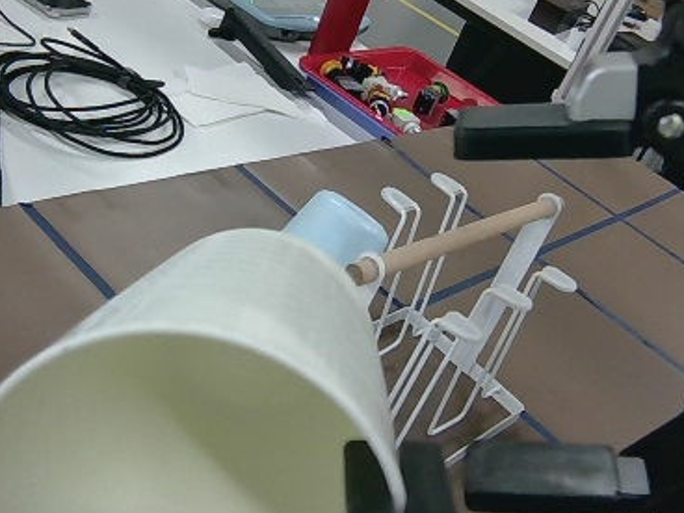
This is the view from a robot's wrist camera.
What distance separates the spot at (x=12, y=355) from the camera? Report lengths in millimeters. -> The camera is 571mm from the spot at (x=12, y=355).
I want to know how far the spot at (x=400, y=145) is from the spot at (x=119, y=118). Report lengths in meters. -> Estimated: 0.337m.
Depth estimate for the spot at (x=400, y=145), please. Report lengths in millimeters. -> Maybe 1055mm.
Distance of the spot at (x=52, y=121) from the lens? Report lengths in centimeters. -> Approximately 93.7cm.
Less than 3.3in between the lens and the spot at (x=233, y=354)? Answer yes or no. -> no
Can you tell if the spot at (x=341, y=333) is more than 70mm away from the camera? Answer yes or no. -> yes
